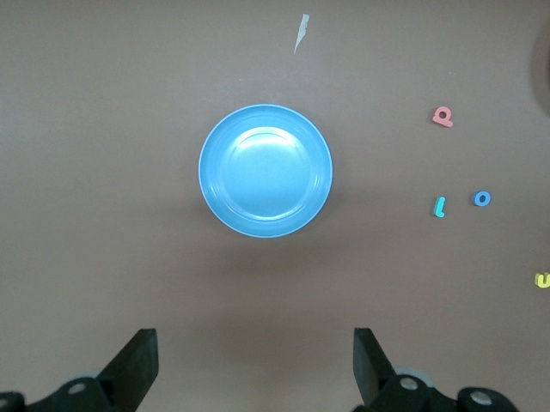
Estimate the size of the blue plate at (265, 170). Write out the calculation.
Actual span ~ 19.8 cm
Edge pixels: (218, 123), (313, 218)
Apparent span = sqrt((313 - 218)**2 + (218 - 123)**2) = 134 px
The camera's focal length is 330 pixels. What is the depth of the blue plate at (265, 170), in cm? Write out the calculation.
Distance = focal length * actual span / apparent span = 330 * 19.8 / 134 = 48.8 cm
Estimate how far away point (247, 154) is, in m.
0.51
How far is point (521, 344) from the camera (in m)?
0.58
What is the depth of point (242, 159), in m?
0.51
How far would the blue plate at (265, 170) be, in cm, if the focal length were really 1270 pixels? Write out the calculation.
Distance = focal length * actual span / apparent span = 1270 * 19.8 / 134 = 187.7 cm
